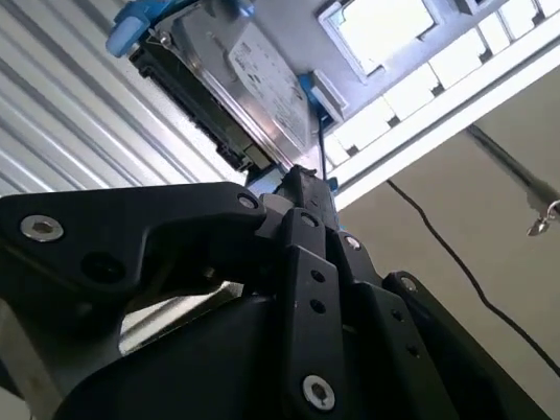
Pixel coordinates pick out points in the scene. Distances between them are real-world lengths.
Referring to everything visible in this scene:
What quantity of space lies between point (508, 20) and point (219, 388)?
314 mm

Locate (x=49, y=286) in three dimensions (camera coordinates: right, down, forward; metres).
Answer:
(-0.037, 0.012, 0.066)

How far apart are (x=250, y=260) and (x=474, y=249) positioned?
1429 millimetres

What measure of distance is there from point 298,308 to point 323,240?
0.122ft

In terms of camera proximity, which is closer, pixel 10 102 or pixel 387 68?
pixel 387 68

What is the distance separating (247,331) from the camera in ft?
0.266

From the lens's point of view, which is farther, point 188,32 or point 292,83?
point 292,83

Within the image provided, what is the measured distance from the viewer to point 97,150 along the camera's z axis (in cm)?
34.4

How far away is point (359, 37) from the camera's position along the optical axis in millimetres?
273

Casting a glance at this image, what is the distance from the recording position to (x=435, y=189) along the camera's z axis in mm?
1253

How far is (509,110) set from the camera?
1.113 metres

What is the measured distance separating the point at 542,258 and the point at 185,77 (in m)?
1.525

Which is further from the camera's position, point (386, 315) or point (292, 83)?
point (292, 83)

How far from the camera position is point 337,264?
11.5cm

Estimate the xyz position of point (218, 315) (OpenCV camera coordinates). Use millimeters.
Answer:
(-12, 21, 82)

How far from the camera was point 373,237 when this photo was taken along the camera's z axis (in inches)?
53.73

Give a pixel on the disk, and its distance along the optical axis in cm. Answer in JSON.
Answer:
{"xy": [241, 74], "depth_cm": 18.5}

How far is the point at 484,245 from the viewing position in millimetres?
1358
